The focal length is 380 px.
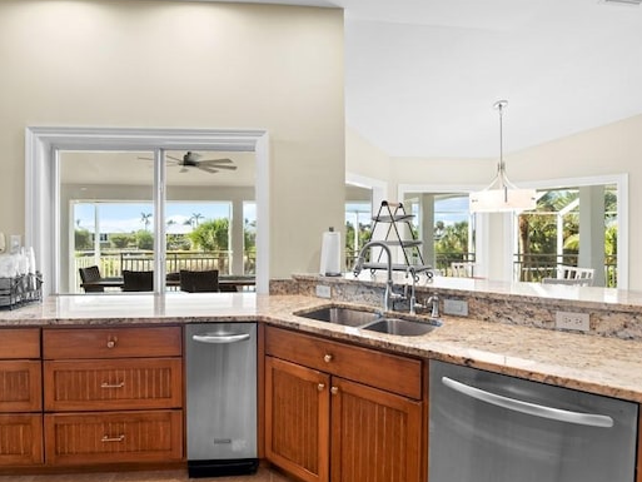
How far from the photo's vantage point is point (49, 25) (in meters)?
2.57

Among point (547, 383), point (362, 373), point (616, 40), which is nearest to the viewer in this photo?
point (547, 383)

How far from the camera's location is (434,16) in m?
2.86

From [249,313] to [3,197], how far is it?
2.01m

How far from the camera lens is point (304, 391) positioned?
192 centimetres

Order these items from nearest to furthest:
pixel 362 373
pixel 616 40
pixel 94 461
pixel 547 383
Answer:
pixel 547 383, pixel 362 373, pixel 94 461, pixel 616 40

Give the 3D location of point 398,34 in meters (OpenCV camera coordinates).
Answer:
(0.62, -1.66, 3.08)

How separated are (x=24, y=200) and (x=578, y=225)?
655cm

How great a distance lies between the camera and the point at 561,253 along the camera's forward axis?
6.00 m

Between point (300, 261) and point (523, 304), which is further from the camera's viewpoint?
point (300, 261)

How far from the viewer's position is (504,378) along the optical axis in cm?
137

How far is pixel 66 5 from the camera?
8.50 ft

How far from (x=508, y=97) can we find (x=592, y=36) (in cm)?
108

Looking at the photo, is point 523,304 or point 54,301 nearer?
point 523,304

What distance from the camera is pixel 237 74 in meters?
2.76

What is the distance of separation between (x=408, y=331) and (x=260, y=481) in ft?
3.79

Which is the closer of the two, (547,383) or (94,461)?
(547,383)

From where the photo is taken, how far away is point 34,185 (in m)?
2.56

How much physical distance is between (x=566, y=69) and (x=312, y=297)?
3.32 m

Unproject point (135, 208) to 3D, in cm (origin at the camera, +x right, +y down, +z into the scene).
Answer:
(-141, -25, 283)

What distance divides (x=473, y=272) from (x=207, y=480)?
5.36 m

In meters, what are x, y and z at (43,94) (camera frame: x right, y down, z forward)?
(-1.97, -1.04, 2.58)

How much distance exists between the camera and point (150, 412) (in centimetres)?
205
